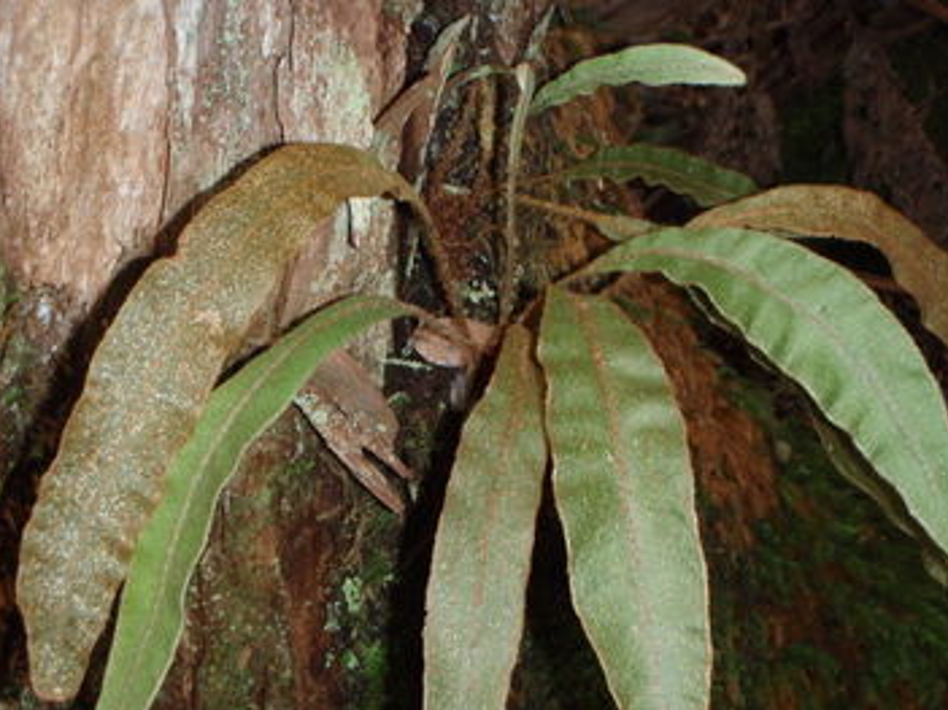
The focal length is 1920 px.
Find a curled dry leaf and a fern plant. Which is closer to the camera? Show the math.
Curled dry leaf: at (163, 390), depth ~ 53.9 cm
Fern plant: at (506, 435), depth ~ 60.0 cm
Depths: 53.9 < 60.0
Closer to the camera: curled dry leaf
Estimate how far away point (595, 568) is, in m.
0.562
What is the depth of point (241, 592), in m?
0.660
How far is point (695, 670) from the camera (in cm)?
55.5
